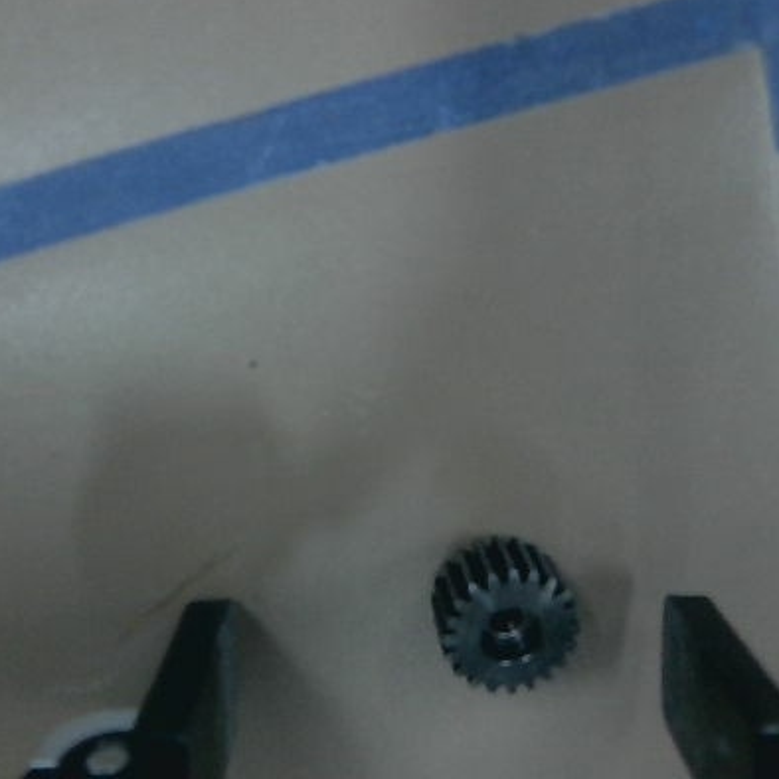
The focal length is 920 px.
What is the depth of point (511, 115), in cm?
13.2
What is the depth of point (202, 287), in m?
0.133
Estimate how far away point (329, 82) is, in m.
0.128
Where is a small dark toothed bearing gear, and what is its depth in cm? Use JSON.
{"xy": [505, 611], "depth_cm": 14.3}
